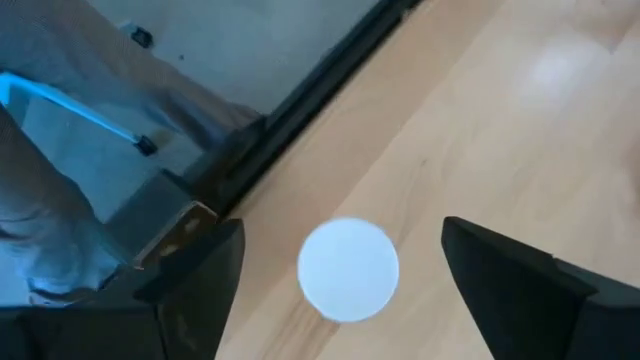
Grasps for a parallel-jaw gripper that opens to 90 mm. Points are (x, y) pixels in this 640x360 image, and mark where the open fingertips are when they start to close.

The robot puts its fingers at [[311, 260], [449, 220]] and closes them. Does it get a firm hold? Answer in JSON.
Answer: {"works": false, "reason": "finger_hits_object"}

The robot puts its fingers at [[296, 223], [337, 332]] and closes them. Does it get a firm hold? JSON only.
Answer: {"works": true}

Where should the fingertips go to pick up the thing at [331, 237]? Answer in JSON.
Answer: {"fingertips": [[325, 332], [354, 205]]}

